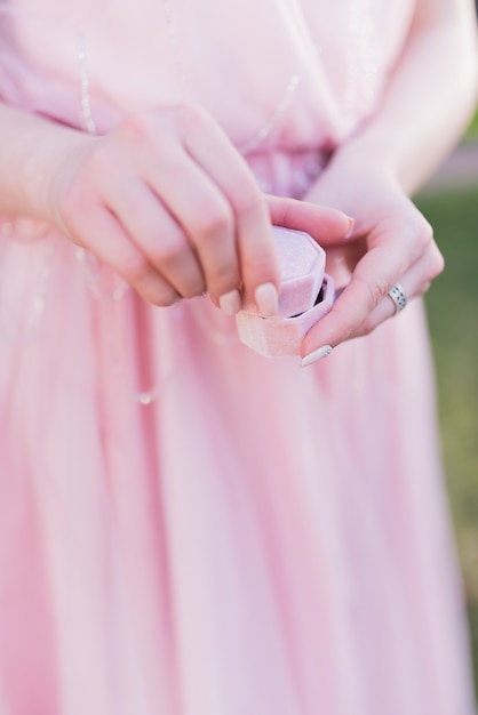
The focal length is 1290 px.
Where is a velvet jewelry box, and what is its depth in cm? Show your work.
Position in the image: (293, 298)
Edge pixels: (267, 356), (313, 240)
Size in the image = √((313 - 267)² + (356 - 240)²) = 125 px
Physical size ≈ 5.6 cm
Distance from the camera = focal length · physical size / size in the image = 1290 · 5.6 / 125 = 57.8 cm
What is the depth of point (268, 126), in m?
0.71
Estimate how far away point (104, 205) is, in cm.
53.0
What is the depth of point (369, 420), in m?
0.85
